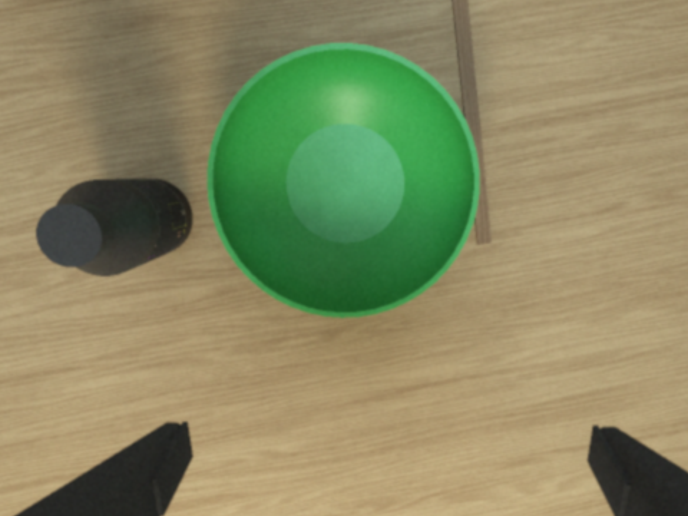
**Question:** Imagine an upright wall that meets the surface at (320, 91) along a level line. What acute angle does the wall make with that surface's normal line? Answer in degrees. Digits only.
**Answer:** 38

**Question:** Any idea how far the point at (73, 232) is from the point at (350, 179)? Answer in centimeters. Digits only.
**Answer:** 17.0

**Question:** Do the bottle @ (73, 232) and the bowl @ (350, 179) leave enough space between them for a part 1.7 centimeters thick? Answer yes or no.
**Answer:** yes

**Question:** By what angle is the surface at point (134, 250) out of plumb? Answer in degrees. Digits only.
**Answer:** 31

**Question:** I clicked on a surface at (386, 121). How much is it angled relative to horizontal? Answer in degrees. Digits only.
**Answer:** 28

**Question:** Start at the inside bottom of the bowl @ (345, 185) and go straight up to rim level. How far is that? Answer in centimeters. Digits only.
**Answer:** 4.5

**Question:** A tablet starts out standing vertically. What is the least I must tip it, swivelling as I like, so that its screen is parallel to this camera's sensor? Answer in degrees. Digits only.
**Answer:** 81

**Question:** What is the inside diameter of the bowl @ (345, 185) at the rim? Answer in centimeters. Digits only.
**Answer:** 15.4

